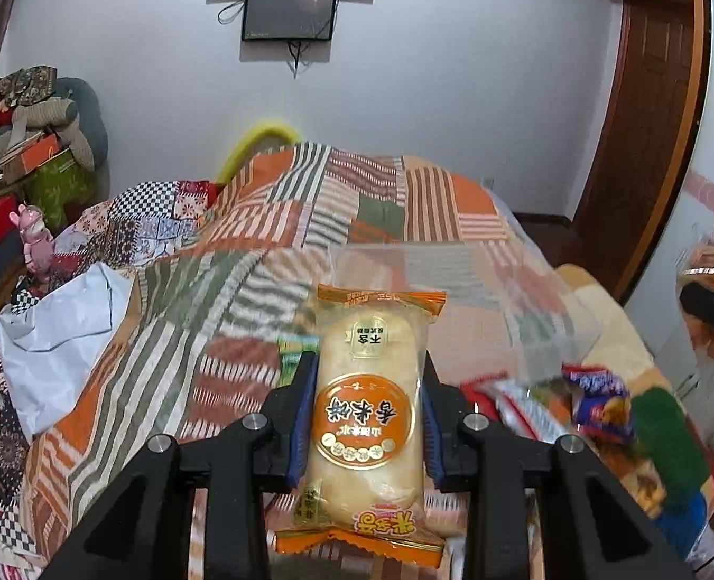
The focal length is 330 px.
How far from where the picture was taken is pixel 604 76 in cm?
137.8

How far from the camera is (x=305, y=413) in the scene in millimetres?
90

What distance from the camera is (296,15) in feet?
3.231

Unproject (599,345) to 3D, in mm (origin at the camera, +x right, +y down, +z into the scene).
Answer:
(318, 76, 337)

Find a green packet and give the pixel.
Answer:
[295, 354]

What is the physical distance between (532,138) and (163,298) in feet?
6.872

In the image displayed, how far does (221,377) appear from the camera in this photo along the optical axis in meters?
0.284

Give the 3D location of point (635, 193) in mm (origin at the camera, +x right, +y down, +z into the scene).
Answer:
(1736, -590, 1401)

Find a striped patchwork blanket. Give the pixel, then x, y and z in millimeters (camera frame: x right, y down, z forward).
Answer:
(165,338), at (-204, 53, 301)

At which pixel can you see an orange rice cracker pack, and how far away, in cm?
[363,415], 9.0 cm

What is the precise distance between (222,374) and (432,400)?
251 millimetres

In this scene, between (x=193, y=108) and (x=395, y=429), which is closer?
(x=395, y=429)

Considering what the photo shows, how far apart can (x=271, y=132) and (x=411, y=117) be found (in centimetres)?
70.6

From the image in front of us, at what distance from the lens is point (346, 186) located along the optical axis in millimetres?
662

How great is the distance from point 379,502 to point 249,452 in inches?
1.51

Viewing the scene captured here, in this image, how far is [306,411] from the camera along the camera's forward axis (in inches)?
3.58

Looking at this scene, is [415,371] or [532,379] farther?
[532,379]

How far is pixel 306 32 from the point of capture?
3.444ft

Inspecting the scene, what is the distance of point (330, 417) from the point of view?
9.1cm

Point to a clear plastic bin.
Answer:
(476, 307)
